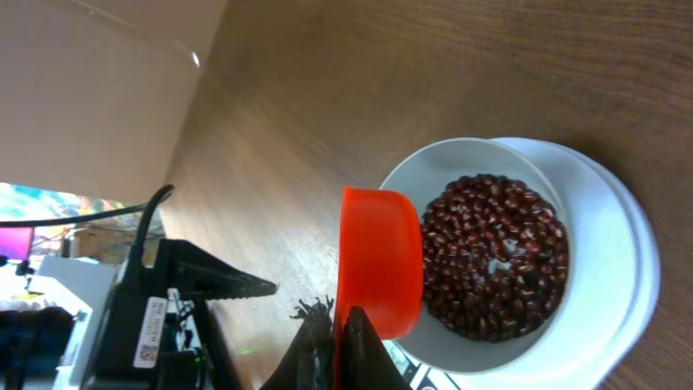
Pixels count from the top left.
Which object has the greater depth, point (374, 320) or point (492, 343)?
Point (492, 343)
At what distance from the camera does point (85, 150) appear? Use millimetres.
786 millimetres
For this image, determine the depth of point (210, 364). Use millimetres.
493 millimetres
Estimate depth: point (577, 207). Use millimetres.
179 millimetres
Please tell me the depth of point (487, 47) as seen from the camera. Use millimetres.
280 millimetres
Please estimate how far point (487, 47) lies from point (85, 150). Use millimetres.
863 millimetres
